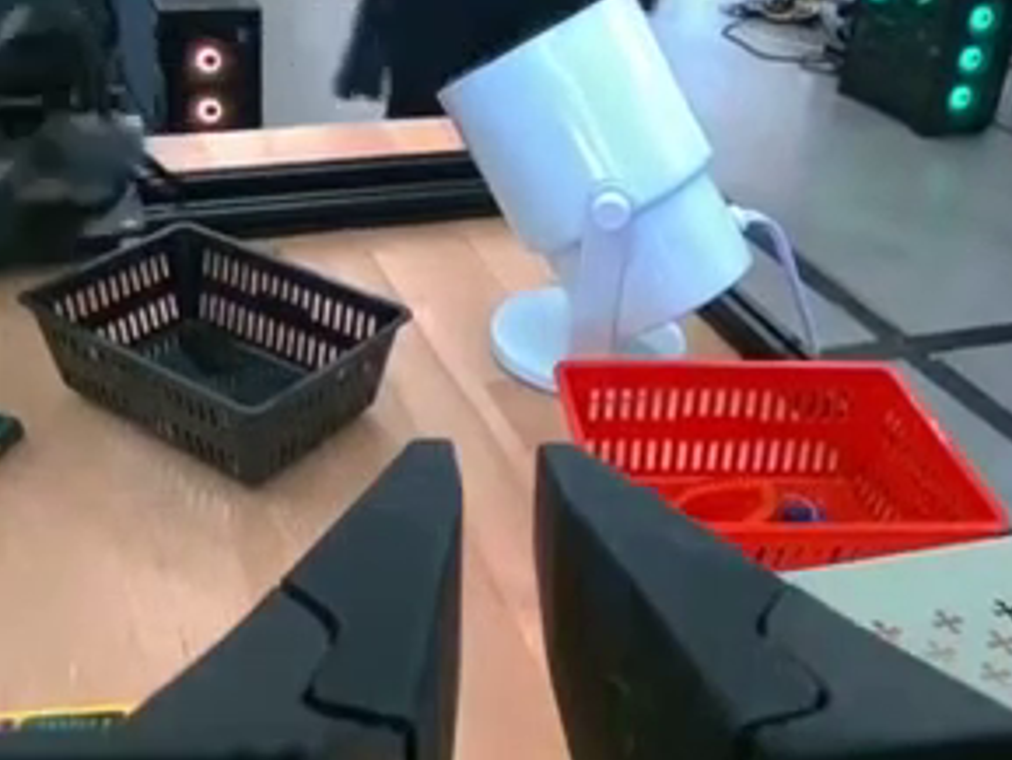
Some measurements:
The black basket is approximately 0.165 metres in width.
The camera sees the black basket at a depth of 0.603 metres.
